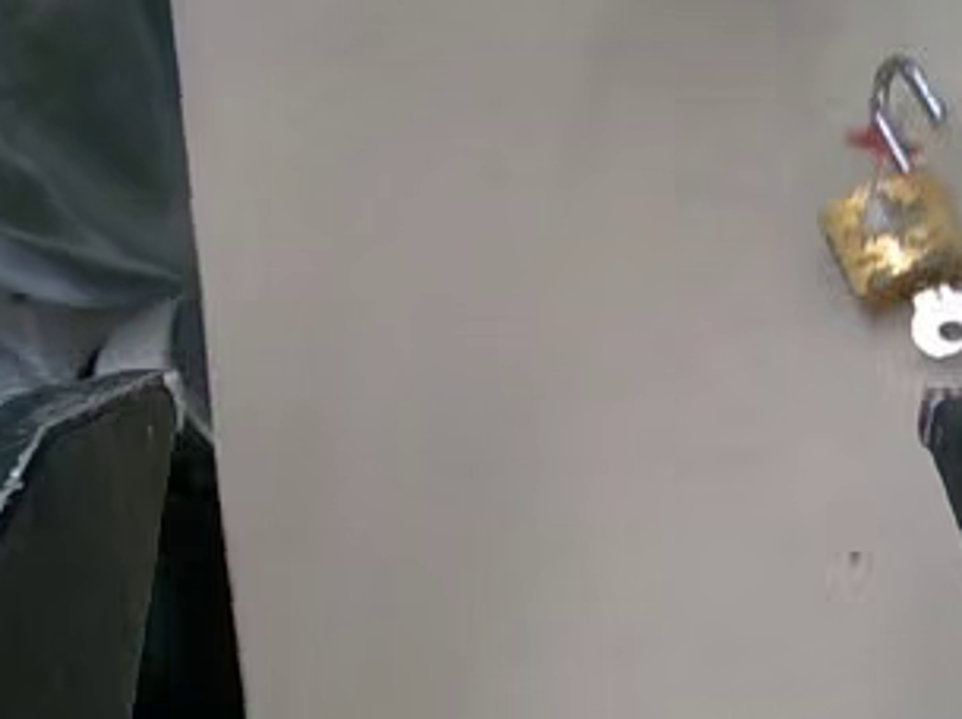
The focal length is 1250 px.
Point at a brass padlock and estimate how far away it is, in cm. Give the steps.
Location: (897, 231)
Edges: (825, 226), (955, 200)
Size in pixels = √((955 - 825)² + (226 - 200)²) = 133 px
True size ≈ 2.4 cm
Distance = focal length · true size / size in pixels = 1250 · 2.4 / 133 = 22.6 cm
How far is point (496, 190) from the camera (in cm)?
29.3
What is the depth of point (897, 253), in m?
0.233
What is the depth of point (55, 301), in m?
0.869
